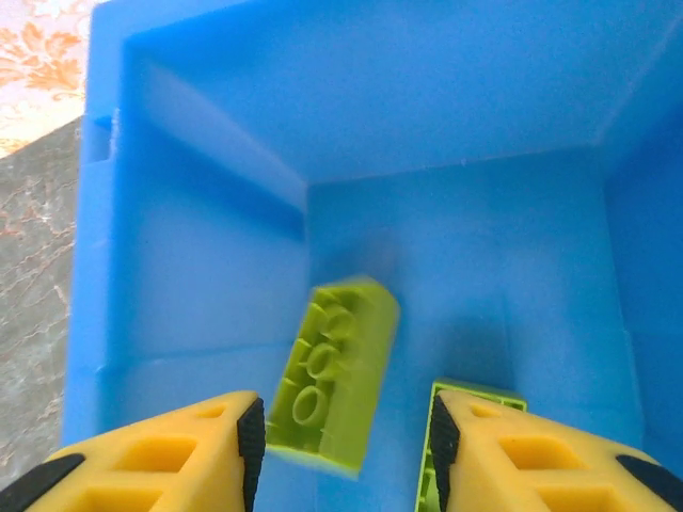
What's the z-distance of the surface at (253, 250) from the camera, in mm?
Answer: 151 millimeters or so.
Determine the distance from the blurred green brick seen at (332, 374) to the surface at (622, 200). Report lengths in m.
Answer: Roughly 0.120 meters in a straight line.
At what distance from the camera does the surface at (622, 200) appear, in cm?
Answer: About 14.8 centimeters.
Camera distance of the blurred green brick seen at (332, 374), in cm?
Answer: That's 13.8 centimeters.
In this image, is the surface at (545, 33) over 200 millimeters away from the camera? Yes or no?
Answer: No
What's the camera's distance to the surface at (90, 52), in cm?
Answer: It's about 10.2 centimeters away.
